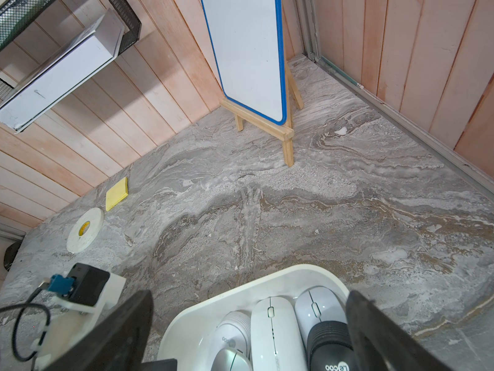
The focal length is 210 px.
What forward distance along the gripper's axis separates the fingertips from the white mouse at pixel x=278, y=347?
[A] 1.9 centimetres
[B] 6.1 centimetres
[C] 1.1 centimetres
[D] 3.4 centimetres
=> [B] 6.1 centimetres
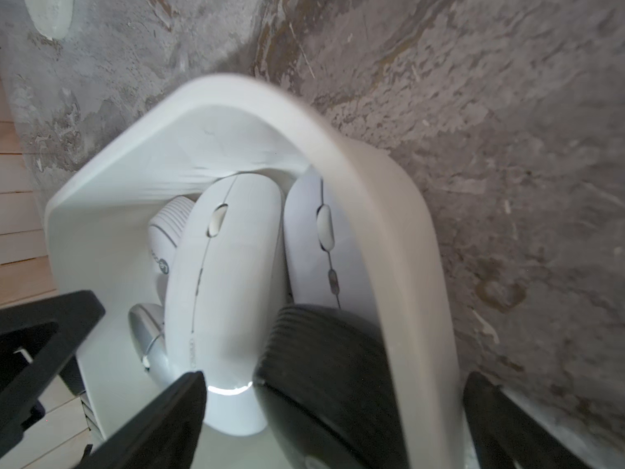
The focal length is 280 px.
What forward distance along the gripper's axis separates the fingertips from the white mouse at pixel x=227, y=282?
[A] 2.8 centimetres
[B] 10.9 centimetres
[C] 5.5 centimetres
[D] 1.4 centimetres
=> [A] 2.8 centimetres
